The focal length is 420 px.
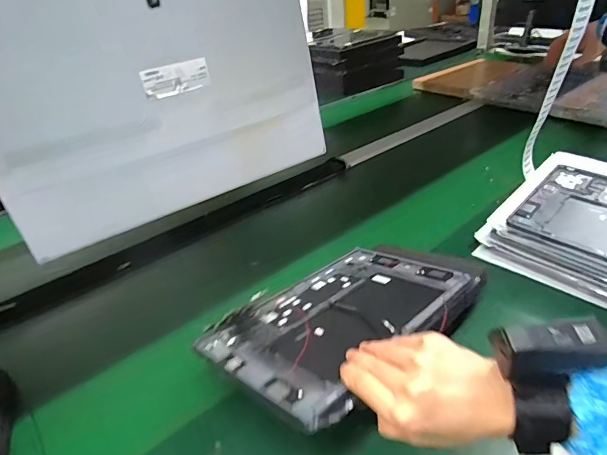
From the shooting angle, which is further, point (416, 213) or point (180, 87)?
point (416, 213)

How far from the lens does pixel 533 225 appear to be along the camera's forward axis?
514mm

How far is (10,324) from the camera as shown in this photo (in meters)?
0.618

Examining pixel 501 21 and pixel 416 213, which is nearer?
pixel 416 213

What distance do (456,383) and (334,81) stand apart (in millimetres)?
1087

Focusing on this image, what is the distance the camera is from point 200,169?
663 mm

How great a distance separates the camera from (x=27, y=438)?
41.4cm

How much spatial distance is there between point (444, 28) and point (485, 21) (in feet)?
1.465

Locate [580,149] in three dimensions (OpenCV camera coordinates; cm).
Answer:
(56.6, -16.0, 82.3)

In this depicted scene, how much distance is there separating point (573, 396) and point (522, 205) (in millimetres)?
335

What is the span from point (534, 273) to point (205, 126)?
1.649ft

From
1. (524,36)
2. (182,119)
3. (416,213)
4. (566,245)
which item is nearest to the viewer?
(566,245)

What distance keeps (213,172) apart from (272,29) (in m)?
0.228

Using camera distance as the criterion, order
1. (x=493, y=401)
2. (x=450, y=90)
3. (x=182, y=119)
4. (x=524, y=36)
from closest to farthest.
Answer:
(x=493, y=401), (x=182, y=119), (x=450, y=90), (x=524, y=36)

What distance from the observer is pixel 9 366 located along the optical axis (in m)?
0.612

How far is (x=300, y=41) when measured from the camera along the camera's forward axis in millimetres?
623

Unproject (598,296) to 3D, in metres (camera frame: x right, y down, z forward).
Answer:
(0.347, 0.082, 0.474)

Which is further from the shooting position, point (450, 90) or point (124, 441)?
point (450, 90)

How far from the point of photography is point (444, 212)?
0.674 meters

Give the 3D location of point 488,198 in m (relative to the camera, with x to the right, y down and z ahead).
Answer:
(0.274, -0.043, 0.607)

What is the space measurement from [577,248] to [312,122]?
41.1cm

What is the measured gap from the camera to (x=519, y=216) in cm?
53.2

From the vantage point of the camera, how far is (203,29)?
0.598 m
